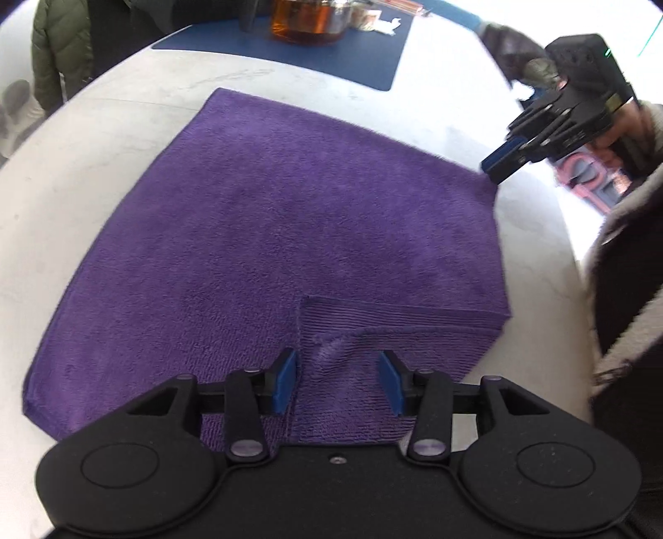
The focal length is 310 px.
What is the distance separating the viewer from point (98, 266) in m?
0.15

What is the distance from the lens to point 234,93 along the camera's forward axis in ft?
0.83

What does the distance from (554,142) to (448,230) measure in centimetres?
12.8

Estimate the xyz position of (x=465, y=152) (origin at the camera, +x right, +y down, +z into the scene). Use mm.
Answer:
(135, -143, 292)

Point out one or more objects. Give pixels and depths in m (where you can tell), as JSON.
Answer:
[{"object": "green jacket", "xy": [57, 57]}, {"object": "purple towel", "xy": [289, 216], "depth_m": 0.191}, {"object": "dark blue mat", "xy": [352, 57], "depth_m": 0.356}, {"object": "white marble table", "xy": [103, 137], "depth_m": 0.198}, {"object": "amber glass jar", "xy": [308, 23]}]

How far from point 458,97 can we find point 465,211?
0.26 m

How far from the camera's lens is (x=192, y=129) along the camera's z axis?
0.715ft

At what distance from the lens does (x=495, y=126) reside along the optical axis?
352 millimetres

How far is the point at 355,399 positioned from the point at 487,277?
0.434ft

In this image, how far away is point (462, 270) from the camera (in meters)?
0.20

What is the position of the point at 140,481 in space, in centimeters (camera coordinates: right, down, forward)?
(-3.7, 3.7, 4.0)

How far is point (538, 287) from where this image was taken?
0.22 meters

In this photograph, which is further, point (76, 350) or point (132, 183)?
point (132, 183)

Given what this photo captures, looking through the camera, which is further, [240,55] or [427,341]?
[240,55]

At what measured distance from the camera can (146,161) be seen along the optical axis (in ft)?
0.64

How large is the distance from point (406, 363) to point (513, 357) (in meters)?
0.09

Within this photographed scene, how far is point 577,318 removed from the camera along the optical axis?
21.8cm

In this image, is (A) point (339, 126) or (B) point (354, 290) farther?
(A) point (339, 126)
